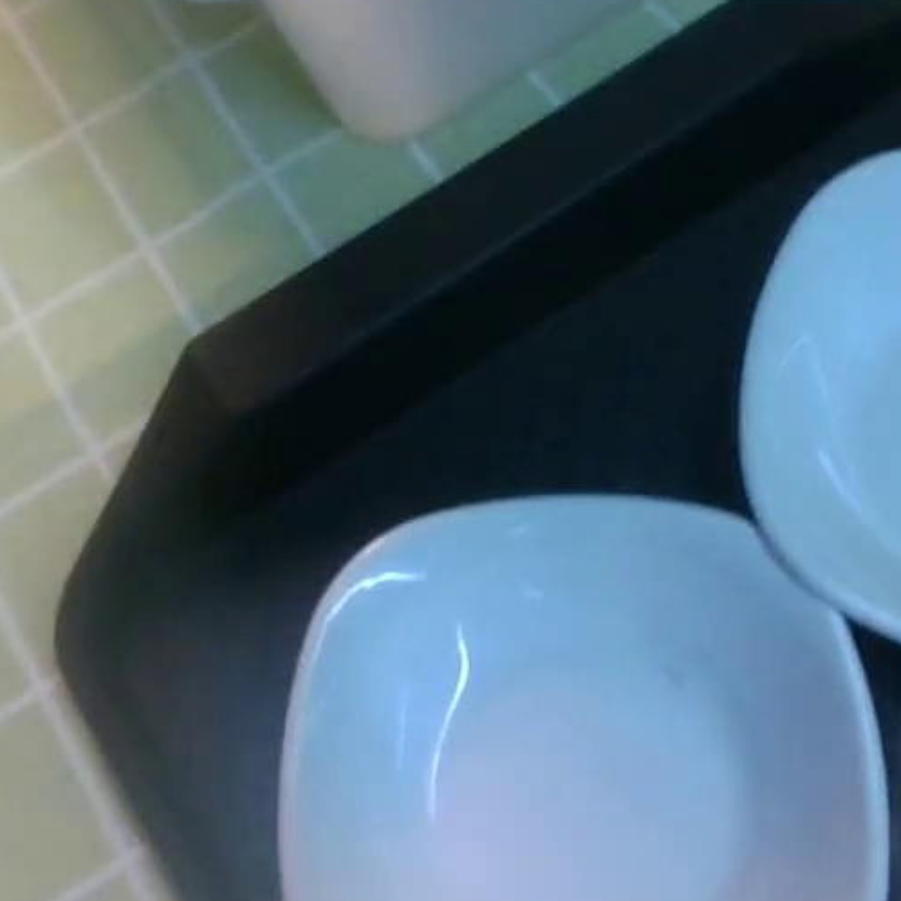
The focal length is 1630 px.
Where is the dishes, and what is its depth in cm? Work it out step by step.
Location: (575, 714)
Opposite edges: (287, 711), (873, 711)
Apparent span = 873 − 287 = 586 px
True span ≈ 12.7 cm
Depth = focal length × true span / apparent span = 1630 × 12.7 / 586 = 35.3 cm
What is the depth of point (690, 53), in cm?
41.4
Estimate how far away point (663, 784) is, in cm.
36.5
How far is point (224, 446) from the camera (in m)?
0.393
